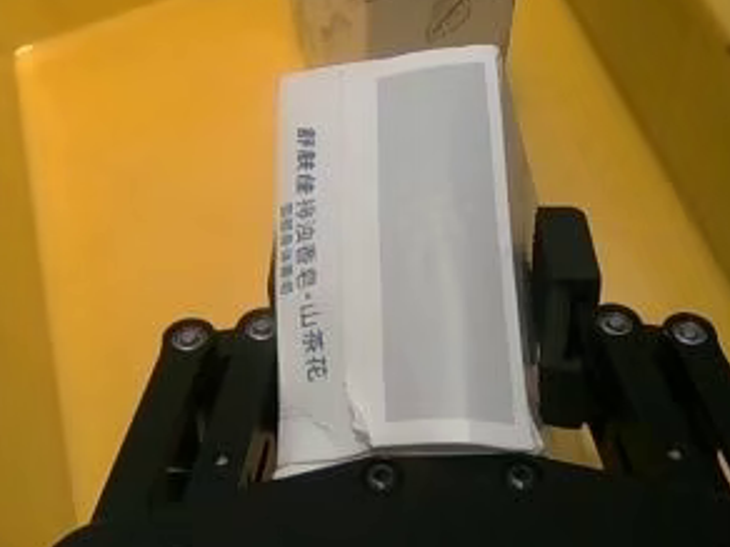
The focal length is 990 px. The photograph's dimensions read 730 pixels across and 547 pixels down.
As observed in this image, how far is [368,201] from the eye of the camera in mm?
150

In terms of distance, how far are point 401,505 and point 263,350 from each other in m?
0.042

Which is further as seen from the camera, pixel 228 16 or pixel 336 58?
pixel 228 16

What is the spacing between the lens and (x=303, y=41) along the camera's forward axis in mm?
258

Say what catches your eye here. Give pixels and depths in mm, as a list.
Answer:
- flat pale marbled box [393, 231]: 148 mm

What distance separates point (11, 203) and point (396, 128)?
126 mm

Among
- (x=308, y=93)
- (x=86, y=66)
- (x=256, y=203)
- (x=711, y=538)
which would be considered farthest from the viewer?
(x=86, y=66)

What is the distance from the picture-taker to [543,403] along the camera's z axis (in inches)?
5.98

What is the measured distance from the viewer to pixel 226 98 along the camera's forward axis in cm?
26.7

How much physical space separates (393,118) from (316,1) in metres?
0.084

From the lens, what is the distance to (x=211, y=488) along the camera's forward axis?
0.128 m

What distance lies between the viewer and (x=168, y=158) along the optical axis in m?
0.261

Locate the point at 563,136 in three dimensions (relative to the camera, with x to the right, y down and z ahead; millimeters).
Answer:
(51, -35, 248)

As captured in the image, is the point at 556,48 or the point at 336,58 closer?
the point at 336,58

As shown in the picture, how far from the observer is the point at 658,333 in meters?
0.151

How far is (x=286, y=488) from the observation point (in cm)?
11.9

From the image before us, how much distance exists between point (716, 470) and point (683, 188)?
115 mm

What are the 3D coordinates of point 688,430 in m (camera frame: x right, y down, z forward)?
(0.043, 0.020, 0.132)
